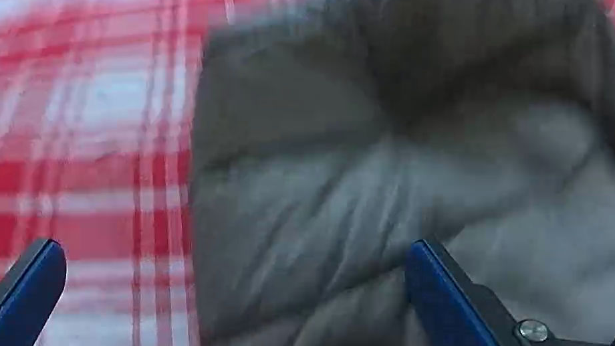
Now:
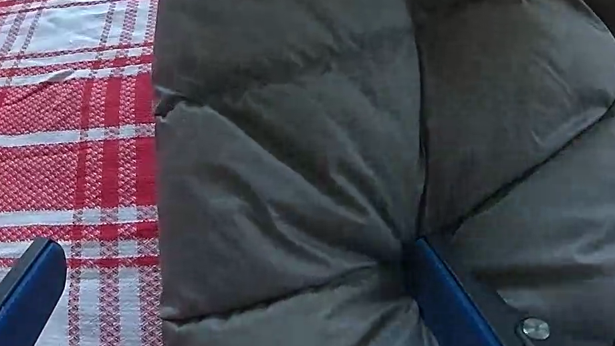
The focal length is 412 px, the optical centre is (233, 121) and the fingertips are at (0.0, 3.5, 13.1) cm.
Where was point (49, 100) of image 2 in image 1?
[105, 170]
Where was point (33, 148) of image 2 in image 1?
[94, 210]
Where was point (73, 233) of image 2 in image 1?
[133, 278]
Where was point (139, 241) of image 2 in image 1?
[186, 283]
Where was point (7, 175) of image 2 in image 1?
[73, 231]
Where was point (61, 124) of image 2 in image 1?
[116, 188]
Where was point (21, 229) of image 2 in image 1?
[87, 276]
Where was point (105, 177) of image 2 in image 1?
[156, 232]
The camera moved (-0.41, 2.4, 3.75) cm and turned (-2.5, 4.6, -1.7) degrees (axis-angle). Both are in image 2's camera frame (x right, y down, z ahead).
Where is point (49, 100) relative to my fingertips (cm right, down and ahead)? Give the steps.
In image 1: (105, 170)
Lens distortion: large, but it has little effect on this depth
Corrected for the turn = (105, 170) rotated by (2.5, -4.6, 1.7) degrees = (67, 149)
Shift in y = 149 − 100 = 49 px
Pixels from centre = 149 − 121 = 28 px
Depth = (focal length × move down − pixels from centre × move ahead) / shift = (412 × 2.4 − 28 × 3.75) / 49 = (988.8 − 105) / 49 = 883.8 / 49 = 18.0 cm
Right of the camera ≈ -8.7 cm
Down from the camera ≈ -1.0 cm
Offset = (right, down, depth) − fingertips = (-8.7, -1.0, 18.0) − (0.0, 3.5, 13.1) = (-8.7, -4.5, 4.9) cm
If I closed now, would that point be between the fingertips? no
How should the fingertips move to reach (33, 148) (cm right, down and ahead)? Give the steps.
In image 1: (94, 210)
Lens distortion: too large to triangulate
Depth ≈ 16.4 cm
Right of the camera ≈ -8.7 cm
Down from the camera ≈ 1.2 cm
Offset = (right, down, depth) − fingertips = (-8.7, 1.2, 16.4) − (0.0, 3.5, 13.1) = (-8.7, -2.3, 3.3) cm
If I closed now, would that point be between the fingertips? no
